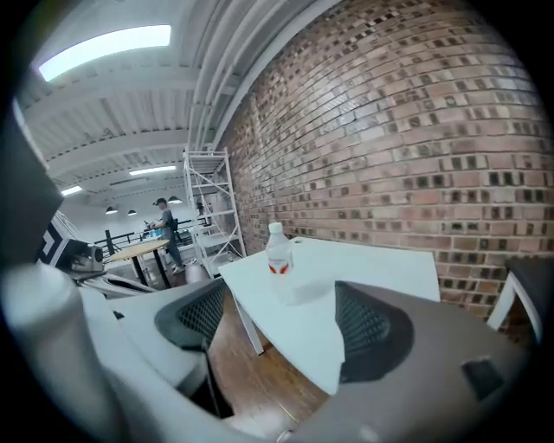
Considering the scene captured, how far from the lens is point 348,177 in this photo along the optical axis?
60.0 centimetres

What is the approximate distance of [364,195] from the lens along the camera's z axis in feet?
1.817

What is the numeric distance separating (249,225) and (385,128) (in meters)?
1.590

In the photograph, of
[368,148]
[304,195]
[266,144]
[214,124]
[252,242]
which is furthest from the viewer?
[214,124]

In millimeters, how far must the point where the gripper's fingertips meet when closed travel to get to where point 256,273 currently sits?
458

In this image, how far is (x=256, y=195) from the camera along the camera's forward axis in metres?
1.367

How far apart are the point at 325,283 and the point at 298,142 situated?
828 mm

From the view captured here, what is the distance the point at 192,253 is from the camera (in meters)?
3.386

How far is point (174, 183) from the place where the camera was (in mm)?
3884

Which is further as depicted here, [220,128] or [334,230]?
[220,128]

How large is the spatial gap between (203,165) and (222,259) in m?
1.631

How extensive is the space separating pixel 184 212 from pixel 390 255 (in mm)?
5552

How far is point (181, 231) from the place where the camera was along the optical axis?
12.892ft

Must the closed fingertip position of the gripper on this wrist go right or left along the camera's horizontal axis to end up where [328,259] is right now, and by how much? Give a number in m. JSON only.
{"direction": "right", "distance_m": 0.226}

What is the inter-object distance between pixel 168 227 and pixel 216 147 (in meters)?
1.895

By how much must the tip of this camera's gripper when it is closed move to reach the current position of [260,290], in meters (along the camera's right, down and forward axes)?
(-0.056, 0.188, 0.298)

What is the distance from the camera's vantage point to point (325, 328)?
22.8 cm

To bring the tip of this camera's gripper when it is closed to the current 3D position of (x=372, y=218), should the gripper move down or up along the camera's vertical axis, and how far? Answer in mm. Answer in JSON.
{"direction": "up", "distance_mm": 55}

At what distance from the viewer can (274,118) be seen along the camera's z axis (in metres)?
0.900

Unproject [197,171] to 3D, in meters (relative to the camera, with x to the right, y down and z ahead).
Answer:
(-1.486, -0.859, 2.060)

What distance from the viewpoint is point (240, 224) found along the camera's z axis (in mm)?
1958

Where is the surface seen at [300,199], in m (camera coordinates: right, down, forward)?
(0.147, -0.136, 0.890)

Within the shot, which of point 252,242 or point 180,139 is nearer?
point 252,242

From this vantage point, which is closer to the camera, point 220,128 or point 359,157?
point 359,157

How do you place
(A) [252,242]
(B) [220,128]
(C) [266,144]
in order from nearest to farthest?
(C) [266,144]
(A) [252,242]
(B) [220,128]

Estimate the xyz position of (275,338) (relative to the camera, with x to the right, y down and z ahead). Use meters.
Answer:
(-0.008, 0.260, 0.222)

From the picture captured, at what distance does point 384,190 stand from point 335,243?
0.378 meters
